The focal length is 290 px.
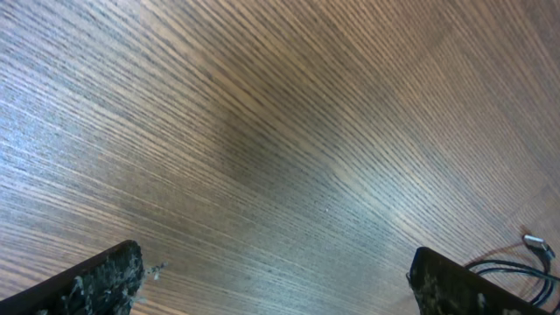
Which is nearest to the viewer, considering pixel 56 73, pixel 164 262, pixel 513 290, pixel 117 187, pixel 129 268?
pixel 129 268

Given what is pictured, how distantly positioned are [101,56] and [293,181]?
0.340ft

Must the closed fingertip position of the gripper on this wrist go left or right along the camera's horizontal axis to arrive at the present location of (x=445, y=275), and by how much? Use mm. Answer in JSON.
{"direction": "right", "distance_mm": 46}

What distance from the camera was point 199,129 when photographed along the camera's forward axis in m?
0.131

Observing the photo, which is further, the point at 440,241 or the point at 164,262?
the point at 440,241

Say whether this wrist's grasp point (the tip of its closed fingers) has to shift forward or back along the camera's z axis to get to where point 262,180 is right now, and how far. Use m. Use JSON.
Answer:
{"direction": "forward", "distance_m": 0.055}

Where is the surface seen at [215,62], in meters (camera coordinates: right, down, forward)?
(-0.028, -0.041, 0.121)

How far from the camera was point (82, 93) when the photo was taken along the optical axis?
11.3cm

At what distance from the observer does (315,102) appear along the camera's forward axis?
14.0 cm

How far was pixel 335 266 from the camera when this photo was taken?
0.630 ft

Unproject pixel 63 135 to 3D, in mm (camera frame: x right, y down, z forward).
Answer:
(-91, -10, 118)

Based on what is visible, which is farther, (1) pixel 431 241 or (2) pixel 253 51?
(1) pixel 431 241

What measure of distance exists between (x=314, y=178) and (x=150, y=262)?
10.1cm

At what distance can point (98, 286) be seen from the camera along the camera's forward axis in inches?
2.89

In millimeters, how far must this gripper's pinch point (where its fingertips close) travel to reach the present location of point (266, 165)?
61

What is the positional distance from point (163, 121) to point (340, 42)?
0.088 metres

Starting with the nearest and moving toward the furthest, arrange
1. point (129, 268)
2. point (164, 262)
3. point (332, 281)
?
1. point (129, 268)
2. point (164, 262)
3. point (332, 281)

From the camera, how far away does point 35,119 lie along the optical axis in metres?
0.113

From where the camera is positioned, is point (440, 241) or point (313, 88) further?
point (440, 241)

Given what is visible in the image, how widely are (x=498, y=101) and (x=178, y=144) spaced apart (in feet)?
0.605

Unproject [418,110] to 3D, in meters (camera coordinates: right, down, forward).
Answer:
(0.077, -0.026, 0.157)

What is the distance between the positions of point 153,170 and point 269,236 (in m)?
0.075

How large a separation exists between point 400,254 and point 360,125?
0.110 meters

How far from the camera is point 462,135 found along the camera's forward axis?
6.81 inches

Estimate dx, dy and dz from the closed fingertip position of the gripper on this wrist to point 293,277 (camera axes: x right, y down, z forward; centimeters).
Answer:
(0.9, 4.5, 9.1)

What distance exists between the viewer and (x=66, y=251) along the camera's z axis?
13.9cm

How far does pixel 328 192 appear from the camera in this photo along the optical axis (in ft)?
0.541
